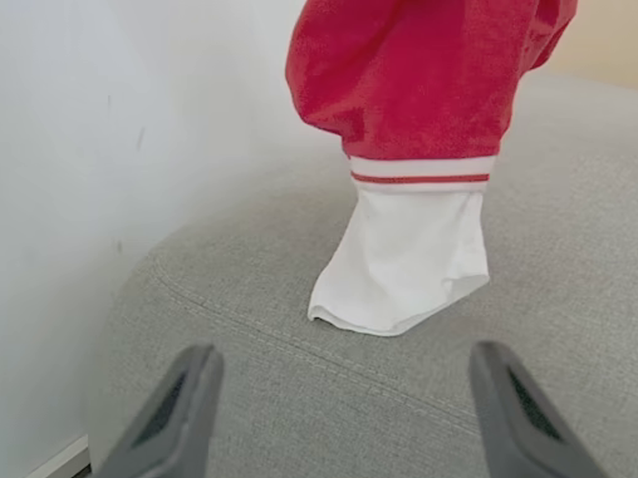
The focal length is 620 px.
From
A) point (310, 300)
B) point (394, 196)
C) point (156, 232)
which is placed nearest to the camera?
point (394, 196)

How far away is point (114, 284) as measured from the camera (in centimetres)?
57.3

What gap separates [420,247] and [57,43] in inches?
11.99

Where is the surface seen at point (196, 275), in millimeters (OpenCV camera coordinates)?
(-79, 24, 397)

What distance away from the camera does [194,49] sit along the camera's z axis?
57.8 cm

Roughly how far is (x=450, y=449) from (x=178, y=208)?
1.323 ft

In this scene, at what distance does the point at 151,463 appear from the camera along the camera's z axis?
0.08 meters

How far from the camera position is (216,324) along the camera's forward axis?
0.37 meters

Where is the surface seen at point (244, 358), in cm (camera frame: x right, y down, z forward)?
(-4.4, 7.0, 35.5)

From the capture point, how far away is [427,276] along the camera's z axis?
0.33 meters

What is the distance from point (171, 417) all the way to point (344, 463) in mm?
254

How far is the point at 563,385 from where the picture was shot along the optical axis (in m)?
0.32

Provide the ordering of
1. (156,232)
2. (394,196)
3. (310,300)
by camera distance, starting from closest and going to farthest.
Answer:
(394,196)
(310,300)
(156,232)

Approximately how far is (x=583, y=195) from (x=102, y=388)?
40.5 centimetres

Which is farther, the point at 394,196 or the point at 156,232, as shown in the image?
the point at 156,232

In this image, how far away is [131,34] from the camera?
0.51 metres

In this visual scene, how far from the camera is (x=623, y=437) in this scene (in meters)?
0.29

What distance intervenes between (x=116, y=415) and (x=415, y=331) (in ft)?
0.69

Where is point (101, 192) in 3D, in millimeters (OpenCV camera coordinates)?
(-183, -38, 526)

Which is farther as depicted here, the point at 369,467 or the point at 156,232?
the point at 156,232

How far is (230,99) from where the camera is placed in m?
0.64

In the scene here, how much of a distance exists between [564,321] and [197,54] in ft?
1.32
